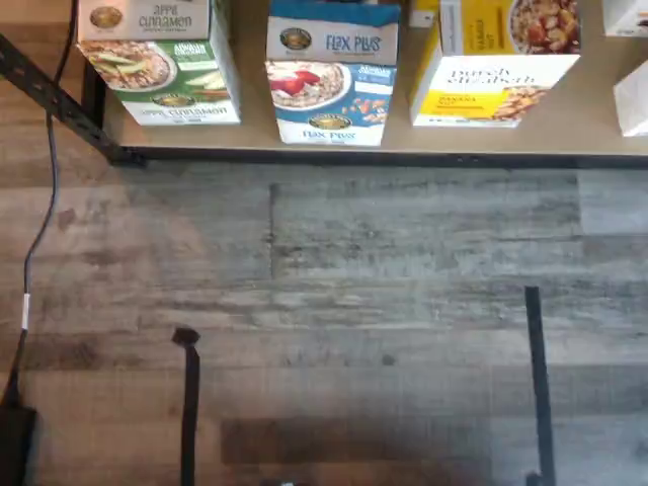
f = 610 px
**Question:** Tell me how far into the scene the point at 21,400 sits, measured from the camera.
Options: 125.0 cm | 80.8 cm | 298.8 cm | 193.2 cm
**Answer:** 80.8 cm

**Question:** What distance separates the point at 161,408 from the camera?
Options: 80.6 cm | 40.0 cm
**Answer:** 80.6 cm

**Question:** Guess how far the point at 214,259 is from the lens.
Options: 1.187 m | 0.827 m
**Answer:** 0.827 m

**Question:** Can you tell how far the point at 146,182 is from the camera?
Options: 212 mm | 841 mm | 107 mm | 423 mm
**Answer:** 841 mm

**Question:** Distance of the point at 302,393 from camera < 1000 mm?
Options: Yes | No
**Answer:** Yes

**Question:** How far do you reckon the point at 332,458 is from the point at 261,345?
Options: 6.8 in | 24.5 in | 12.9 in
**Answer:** 6.8 in

